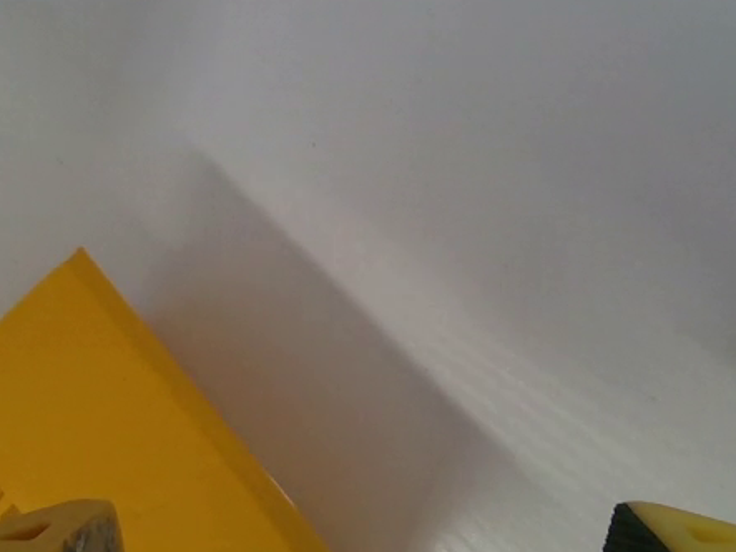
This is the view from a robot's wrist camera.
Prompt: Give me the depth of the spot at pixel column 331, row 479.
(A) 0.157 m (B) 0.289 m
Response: A

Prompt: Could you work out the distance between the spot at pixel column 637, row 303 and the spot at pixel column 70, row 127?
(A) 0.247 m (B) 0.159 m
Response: B

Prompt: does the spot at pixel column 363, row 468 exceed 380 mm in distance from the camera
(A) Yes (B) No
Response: B

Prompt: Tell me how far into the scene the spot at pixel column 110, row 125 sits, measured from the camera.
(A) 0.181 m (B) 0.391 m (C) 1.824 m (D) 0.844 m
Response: A

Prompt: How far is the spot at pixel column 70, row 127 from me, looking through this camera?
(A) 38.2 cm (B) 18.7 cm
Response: B

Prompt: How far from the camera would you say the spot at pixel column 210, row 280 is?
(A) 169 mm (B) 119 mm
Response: A

